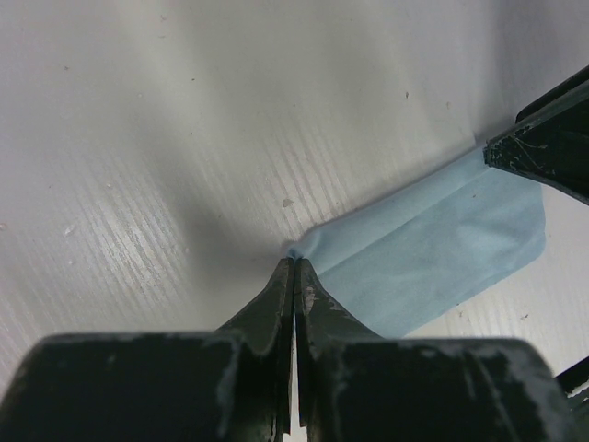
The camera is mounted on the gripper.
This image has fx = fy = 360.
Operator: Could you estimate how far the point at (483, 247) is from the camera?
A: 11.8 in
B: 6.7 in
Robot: B: 6.7 in
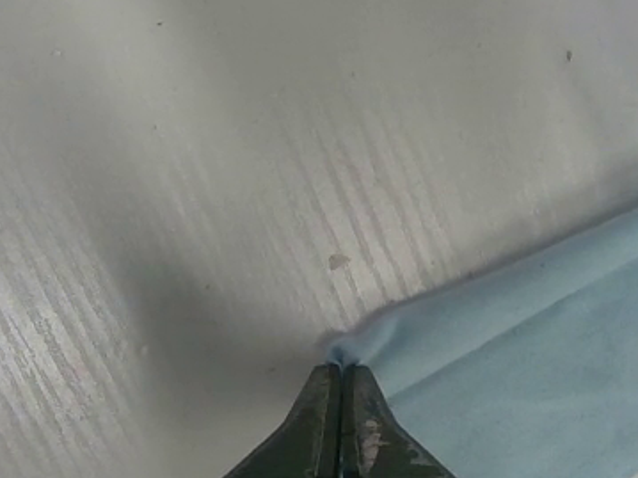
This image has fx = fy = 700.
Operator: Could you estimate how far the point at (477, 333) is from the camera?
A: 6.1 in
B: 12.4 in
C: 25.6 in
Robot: A: 6.1 in
